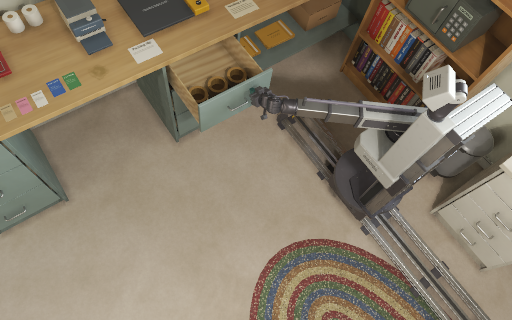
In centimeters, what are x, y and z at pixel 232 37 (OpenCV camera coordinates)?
(-12.3, -64.3, 200.1)

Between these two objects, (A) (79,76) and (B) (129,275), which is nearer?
(A) (79,76)

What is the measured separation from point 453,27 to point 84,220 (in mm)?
2320

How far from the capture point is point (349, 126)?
8.953ft

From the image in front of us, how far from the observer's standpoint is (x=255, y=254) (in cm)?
227.6

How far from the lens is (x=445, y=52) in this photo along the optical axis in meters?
2.08

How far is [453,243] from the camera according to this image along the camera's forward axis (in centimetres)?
242.4

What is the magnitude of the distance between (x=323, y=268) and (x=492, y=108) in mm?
1281

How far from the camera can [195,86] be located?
1970 mm

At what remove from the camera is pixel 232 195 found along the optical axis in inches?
95.34

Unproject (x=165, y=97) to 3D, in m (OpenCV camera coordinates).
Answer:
(-0.503, -0.348, 2.118)

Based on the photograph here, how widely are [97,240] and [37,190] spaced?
0.44 meters

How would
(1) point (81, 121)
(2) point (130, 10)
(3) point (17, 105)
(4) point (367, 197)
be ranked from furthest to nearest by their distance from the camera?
(1) point (81, 121), (4) point (367, 197), (2) point (130, 10), (3) point (17, 105)

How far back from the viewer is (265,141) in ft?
8.57

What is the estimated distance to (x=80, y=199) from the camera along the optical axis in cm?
231.8

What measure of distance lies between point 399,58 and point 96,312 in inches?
92.10

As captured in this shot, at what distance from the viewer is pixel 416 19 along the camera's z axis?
7.047 ft

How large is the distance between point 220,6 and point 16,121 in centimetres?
108.4

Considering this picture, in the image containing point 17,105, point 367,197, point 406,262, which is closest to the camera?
point 17,105

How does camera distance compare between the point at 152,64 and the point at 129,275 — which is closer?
the point at 152,64

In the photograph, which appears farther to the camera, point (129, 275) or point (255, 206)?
point (255, 206)

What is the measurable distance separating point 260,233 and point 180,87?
1.01 m

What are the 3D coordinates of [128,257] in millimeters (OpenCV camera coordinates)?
(-736, 563, 2200)
